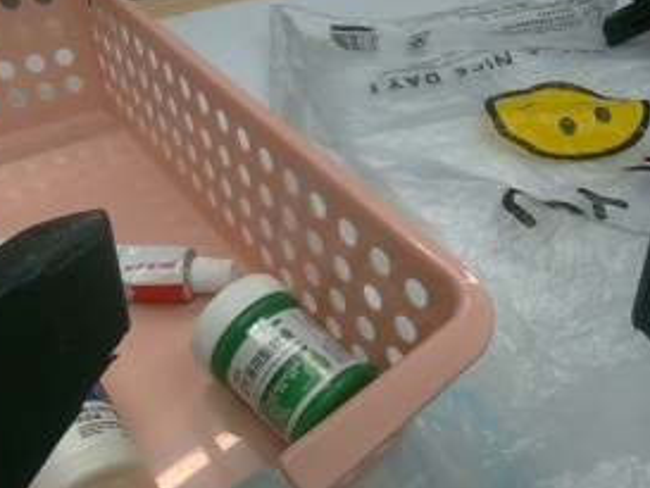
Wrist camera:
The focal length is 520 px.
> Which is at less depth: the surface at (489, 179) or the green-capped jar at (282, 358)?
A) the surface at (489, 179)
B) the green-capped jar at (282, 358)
B
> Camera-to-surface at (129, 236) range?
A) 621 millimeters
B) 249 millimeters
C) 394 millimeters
B
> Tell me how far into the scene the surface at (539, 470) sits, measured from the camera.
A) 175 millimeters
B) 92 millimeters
A
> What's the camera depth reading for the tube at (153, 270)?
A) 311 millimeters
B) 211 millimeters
B
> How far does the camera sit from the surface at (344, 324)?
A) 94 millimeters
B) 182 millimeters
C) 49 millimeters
B
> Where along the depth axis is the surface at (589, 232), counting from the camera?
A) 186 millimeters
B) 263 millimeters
B
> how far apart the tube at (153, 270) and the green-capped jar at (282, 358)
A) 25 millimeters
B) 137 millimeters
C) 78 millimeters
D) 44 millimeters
C
